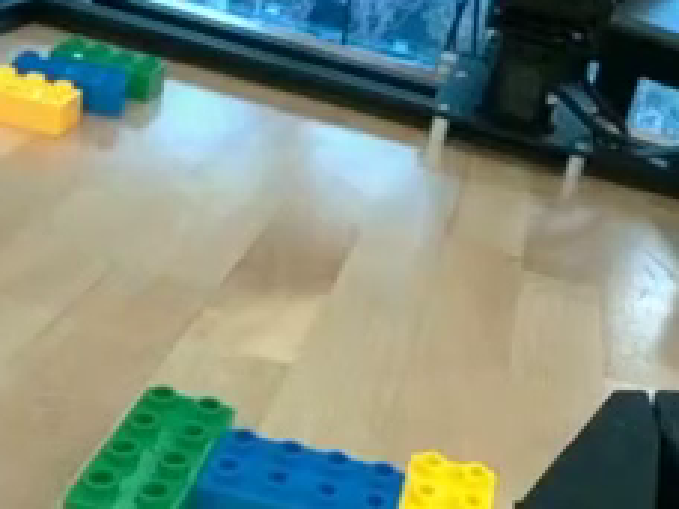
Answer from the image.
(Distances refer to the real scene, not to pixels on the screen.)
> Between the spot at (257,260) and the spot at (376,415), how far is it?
about 133 millimeters
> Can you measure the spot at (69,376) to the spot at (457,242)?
about 251 millimeters
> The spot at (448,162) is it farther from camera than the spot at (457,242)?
yes
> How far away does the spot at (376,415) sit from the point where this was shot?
about 411 millimeters
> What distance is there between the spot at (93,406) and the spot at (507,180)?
about 386 millimeters
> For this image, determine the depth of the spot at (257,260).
about 513 millimeters
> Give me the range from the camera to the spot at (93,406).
about 391 millimeters
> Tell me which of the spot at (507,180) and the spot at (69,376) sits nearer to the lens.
the spot at (69,376)
